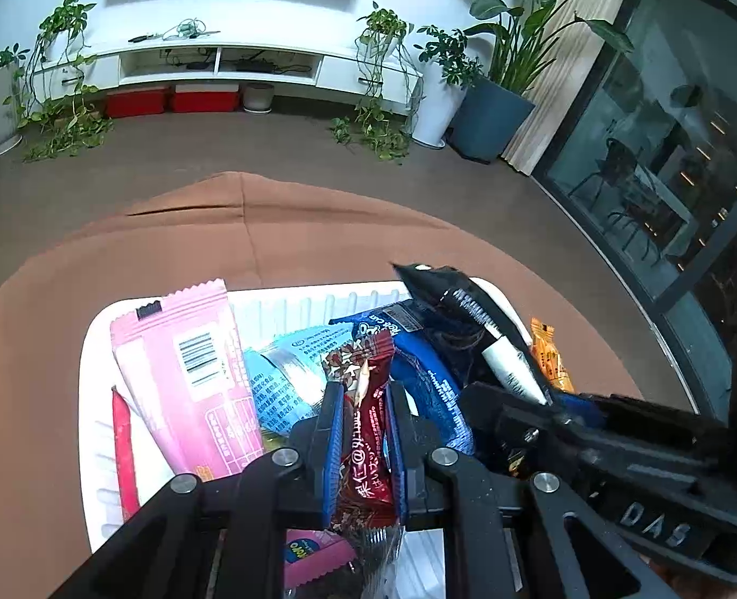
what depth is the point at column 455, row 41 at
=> 1.64 meters
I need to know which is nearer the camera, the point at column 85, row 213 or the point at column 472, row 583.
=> the point at column 472, row 583
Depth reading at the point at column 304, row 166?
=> 1.40 meters
